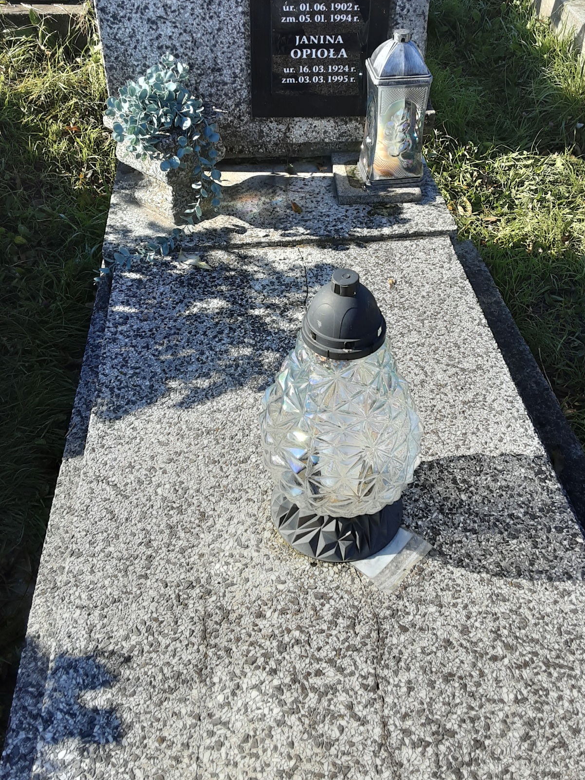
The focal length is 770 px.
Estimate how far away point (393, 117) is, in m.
1.623
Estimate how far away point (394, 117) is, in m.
1.623
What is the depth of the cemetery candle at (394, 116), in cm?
168.8
